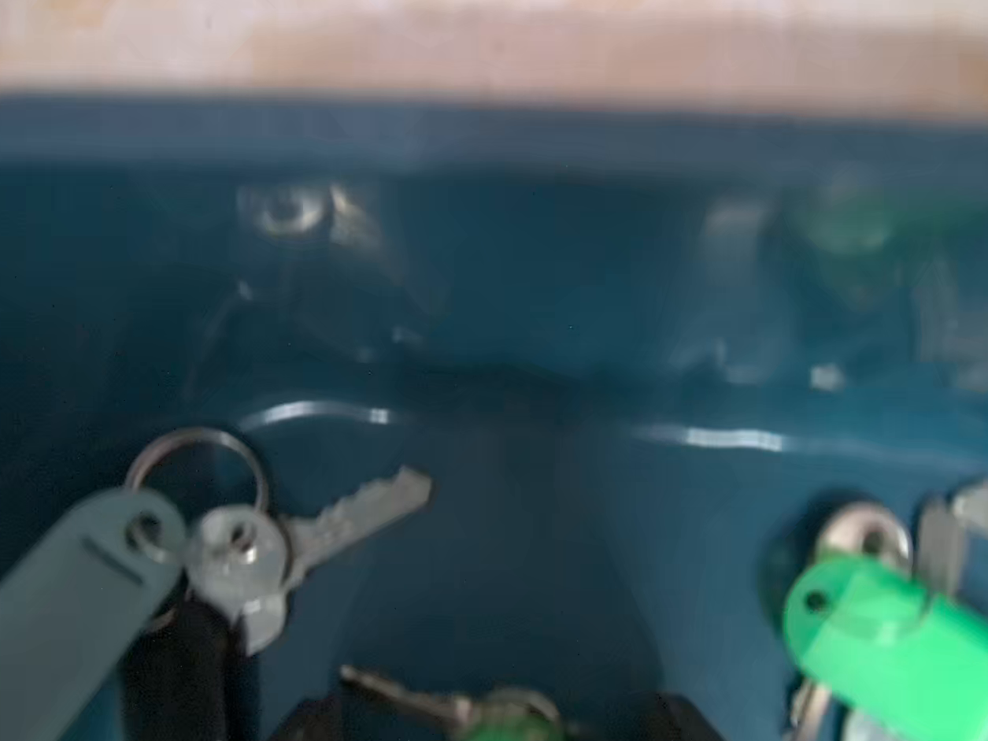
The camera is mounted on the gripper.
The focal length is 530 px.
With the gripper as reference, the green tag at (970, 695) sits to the right.
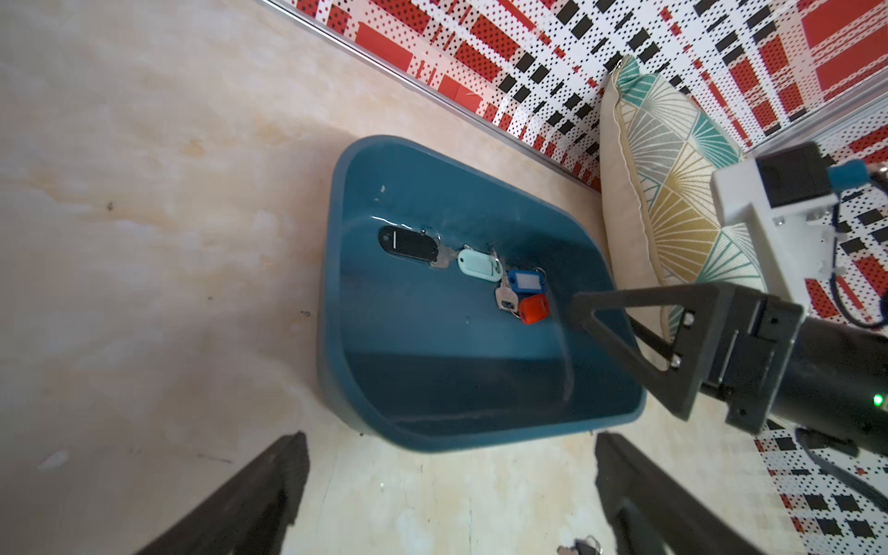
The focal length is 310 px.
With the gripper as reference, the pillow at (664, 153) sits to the right.
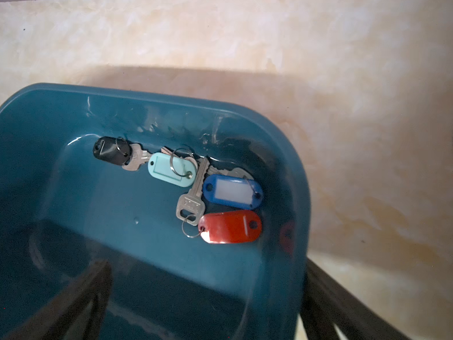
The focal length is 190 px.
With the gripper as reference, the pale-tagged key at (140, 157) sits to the left.
